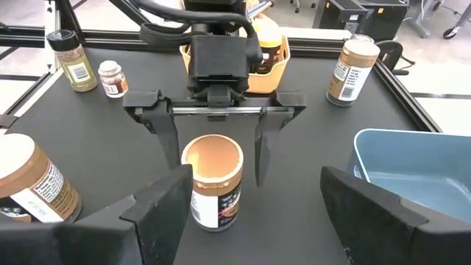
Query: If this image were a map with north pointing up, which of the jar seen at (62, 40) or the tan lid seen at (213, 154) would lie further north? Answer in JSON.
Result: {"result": "the jar"}
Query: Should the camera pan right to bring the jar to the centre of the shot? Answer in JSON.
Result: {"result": "no"}
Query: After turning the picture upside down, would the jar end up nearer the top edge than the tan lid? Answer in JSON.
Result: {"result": "no"}
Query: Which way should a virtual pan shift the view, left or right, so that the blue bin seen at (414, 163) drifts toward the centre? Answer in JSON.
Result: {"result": "right"}
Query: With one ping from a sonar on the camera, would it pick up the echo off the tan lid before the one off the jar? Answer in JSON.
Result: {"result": "yes"}
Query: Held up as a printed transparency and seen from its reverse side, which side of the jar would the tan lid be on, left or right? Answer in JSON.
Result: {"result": "left"}
